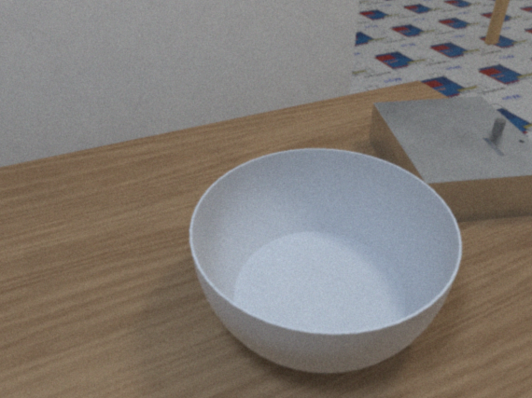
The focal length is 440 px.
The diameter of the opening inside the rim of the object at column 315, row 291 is 181 millimeters.
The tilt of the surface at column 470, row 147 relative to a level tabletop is 0 deg.
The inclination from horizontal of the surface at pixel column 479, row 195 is 90 deg.
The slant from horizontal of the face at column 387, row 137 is 90 deg.
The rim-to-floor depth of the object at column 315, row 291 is 74 millimeters.
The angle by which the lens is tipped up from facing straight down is 51 deg.
